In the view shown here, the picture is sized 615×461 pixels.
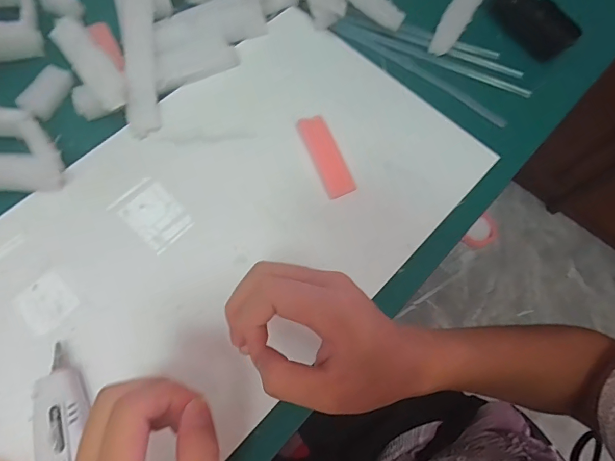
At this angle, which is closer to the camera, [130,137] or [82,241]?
[82,241]

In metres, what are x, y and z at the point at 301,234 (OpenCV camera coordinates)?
(-0.006, 0.004, 0.379)

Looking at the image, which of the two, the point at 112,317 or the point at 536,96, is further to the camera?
the point at 536,96

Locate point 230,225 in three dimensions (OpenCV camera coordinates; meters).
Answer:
(-0.073, -0.005, 0.380)

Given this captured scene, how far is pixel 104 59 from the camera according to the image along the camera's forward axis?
0.408 m

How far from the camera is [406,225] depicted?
381mm

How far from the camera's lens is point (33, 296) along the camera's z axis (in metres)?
0.346

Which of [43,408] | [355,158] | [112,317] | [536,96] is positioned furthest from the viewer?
[536,96]

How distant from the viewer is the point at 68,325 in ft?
1.110

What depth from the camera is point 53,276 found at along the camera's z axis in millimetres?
354

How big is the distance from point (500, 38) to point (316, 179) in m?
0.288

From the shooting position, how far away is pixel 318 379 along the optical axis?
0.218m

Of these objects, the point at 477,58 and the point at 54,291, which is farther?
the point at 477,58

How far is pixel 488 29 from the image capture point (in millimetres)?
473

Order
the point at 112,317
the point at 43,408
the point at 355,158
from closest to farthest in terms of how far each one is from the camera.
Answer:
the point at 43,408, the point at 112,317, the point at 355,158

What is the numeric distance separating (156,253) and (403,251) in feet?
0.749

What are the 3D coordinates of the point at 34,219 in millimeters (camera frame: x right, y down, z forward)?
(-253, -10, 371)

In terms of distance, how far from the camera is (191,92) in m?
0.426

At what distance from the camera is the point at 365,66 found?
1.456 feet

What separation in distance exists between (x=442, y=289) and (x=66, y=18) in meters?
1.043

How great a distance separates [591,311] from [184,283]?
1215 millimetres

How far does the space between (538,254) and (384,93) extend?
99.0 centimetres

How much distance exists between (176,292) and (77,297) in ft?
0.276
